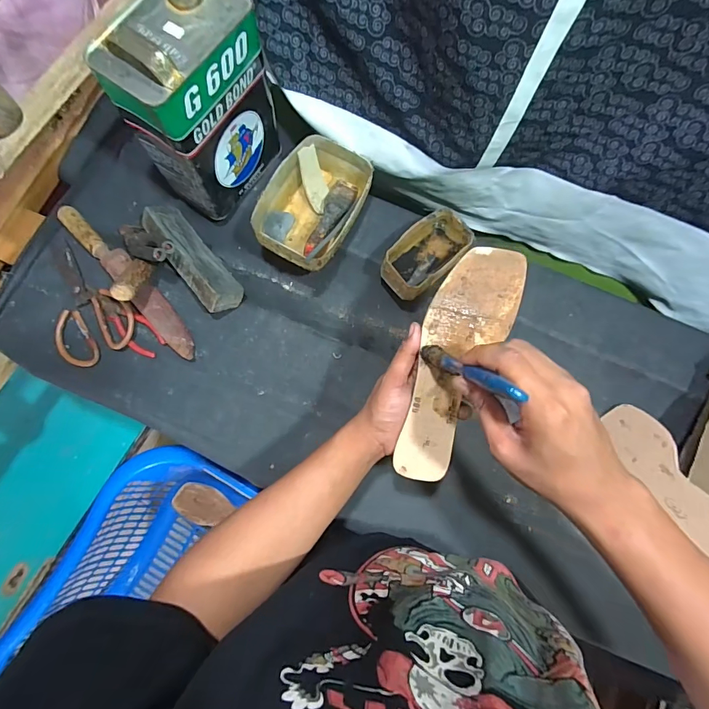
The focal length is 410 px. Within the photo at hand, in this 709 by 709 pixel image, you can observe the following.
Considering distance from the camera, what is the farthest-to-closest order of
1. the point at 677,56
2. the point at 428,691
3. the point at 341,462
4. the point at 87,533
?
the point at 87,533
the point at 677,56
the point at 341,462
the point at 428,691

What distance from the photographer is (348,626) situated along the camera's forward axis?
291 mm

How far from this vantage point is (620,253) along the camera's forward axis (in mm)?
859

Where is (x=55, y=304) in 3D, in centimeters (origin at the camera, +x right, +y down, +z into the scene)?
(-44.3, -7.4, 59.6)

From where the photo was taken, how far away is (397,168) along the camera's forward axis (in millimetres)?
773

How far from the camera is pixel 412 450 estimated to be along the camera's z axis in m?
0.437

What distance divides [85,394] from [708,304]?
113.8 centimetres

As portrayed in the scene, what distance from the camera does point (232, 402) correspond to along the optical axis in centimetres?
58.1

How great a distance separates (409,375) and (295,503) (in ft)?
0.558

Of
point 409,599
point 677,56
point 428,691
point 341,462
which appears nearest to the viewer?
point 428,691

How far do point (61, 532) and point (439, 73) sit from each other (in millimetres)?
1063

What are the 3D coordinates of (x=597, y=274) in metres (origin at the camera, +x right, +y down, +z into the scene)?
(0.567, -0.189, 0.975)

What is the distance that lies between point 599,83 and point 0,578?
128.0 cm

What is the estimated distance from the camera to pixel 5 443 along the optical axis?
32.87 inches

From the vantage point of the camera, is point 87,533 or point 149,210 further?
point 87,533

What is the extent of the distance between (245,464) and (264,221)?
347 millimetres

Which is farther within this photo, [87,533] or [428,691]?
[87,533]

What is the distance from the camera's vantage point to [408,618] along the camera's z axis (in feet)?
0.977

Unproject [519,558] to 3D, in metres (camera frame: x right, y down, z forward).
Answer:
(0.215, 0.266, 0.556)

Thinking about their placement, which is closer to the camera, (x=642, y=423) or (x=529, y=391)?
(x=529, y=391)

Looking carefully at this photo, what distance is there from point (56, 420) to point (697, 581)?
994 millimetres

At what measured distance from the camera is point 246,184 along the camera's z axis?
615 millimetres

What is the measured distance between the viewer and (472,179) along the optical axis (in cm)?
77.0
